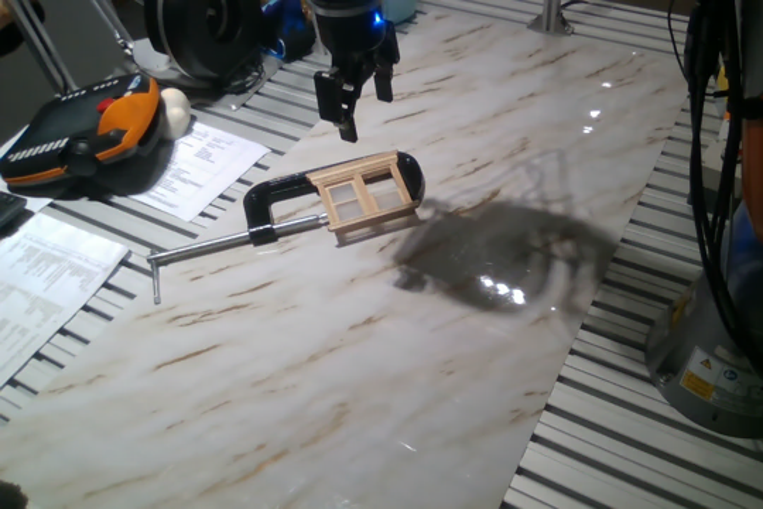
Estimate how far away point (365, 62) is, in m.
0.77
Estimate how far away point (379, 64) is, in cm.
79.1
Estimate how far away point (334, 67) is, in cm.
74.6
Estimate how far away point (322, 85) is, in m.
0.73
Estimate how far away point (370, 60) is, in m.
0.78
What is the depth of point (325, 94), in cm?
74.3
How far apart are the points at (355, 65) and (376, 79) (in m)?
0.09
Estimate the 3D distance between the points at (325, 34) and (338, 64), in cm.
3.6
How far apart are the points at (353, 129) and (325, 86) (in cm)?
7.6
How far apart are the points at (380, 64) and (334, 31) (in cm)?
9.3
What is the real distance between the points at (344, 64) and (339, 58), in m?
0.008
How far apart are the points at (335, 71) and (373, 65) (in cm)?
6.8
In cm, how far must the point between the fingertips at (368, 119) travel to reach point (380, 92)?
4.5
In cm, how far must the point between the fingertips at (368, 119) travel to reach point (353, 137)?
5.0
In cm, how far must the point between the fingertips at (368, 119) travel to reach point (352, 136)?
5.0
